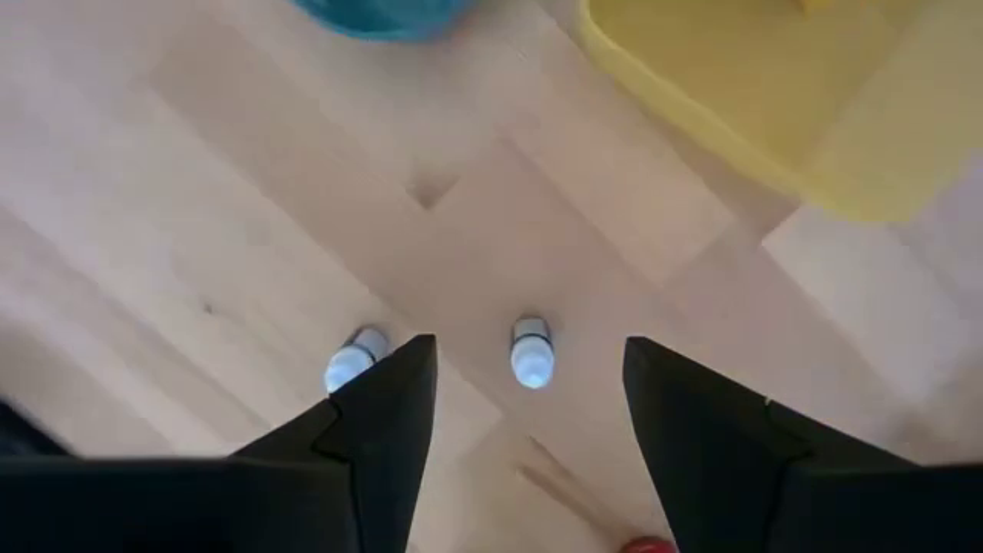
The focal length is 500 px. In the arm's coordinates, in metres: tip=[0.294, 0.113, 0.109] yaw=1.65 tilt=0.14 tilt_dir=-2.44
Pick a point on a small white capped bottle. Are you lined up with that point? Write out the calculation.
Small white capped bottle: at (530, 354)
Going straight down, the gripper lands at: (535, 250)
Offset right in the picture ≈ -0.001 m
Offset up in the picture ≈ -0.034 m
Picture right, in the arm's axes = (cos(yaw), sin(yaw)) = (cos(1.65), sin(1.65)) = (-0.079, 0.997)
Picture up, in the arm's axes = (-sin(yaw), cos(yaw)) = (-0.997, -0.079)
Move = offset right × picture right + offset up × picture up = -0.001 × (-0.079, 0.997) + (-0.034) × (-0.997, -0.079) = (0.034, 0.002) m
Target = tip + move = (0.294, 0.113) + (0.034, 0.002) = (0.328, 0.115) m
Distance to move = √(0.034² + 0.002²) = 0.034 m
Lined up (within 0.02 m)? 0.034 ≥ 0.02, so no
